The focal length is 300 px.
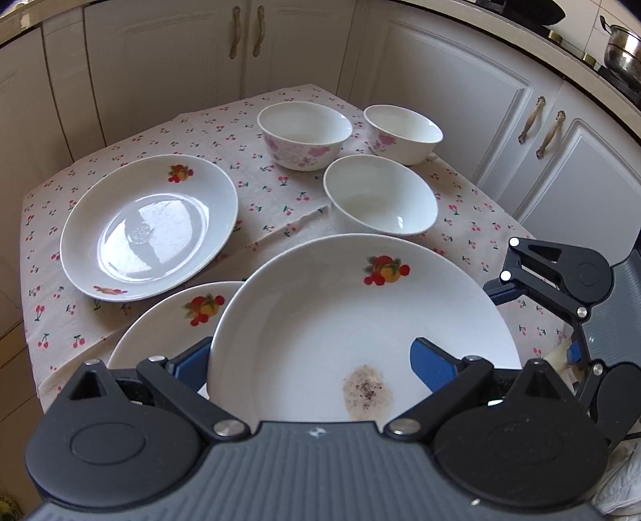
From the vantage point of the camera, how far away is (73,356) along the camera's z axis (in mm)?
177

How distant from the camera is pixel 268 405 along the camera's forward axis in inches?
5.45

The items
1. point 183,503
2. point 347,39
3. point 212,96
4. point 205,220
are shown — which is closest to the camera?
point 183,503

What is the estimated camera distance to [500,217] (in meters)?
0.358

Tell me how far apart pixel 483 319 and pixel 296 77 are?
0.860m

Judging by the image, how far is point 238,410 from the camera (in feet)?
0.404

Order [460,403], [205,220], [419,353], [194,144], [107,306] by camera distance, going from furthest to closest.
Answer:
1. [194,144]
2. [205,220]
3. [107,306]
4. [419,353]
5. [460,403]

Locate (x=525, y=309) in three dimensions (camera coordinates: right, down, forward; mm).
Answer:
(230, 45, 270)

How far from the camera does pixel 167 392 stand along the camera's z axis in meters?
0.070

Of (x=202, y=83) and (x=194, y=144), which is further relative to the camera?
(x=202, y=83)

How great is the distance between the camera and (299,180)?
1.093 ft

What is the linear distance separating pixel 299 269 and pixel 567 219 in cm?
76.1

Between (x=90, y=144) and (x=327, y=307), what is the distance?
66.0 centimetres

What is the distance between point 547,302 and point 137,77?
749 mm

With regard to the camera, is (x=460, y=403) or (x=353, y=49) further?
(x=353, y=49)

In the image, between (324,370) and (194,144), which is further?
(194,144)

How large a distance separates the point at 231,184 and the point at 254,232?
0.051 metres

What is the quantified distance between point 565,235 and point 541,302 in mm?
651

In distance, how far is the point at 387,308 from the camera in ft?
0.587

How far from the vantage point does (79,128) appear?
0.424m

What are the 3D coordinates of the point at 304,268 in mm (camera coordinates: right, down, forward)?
(-7, -1, 167)

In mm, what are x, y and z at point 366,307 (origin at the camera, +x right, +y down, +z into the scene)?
(29, 23, 178)

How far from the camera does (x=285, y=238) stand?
0.906 feet
